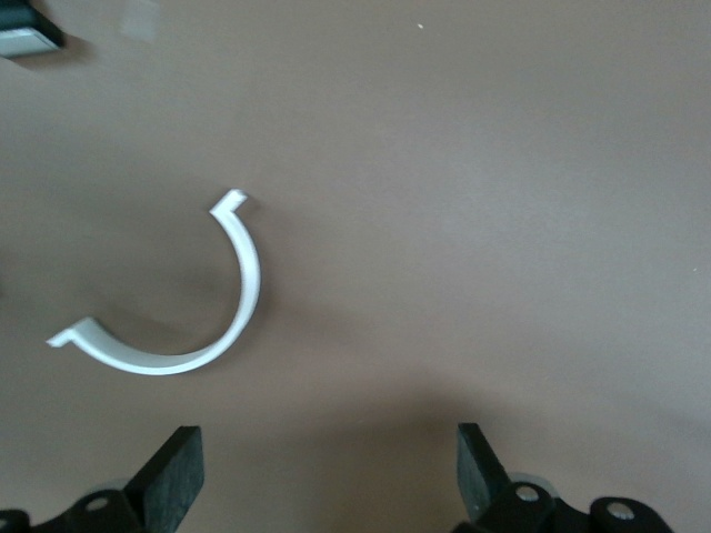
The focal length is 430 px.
sideways offset of the white curved strip at column 90, row 338 from fingertips (inches; count right as positive): -8.2
fingertips to the white curved strip at column 90, row 338 along approach axis (inches): 7.2
